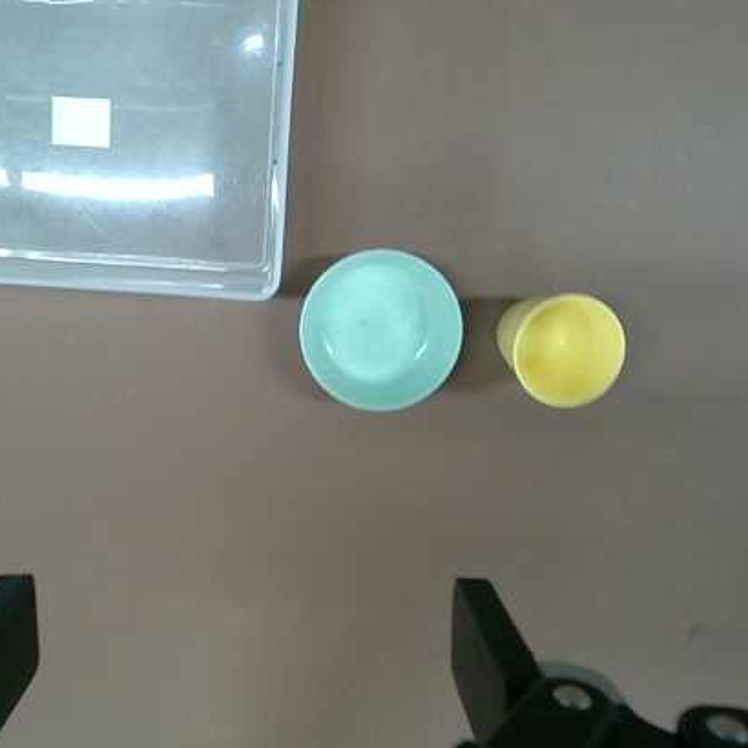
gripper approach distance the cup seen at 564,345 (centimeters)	38.5
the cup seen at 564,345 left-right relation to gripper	right
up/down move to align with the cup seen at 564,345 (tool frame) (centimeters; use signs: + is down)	-3.4
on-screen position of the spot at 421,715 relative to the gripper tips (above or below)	below
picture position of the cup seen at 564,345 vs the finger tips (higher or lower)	higher
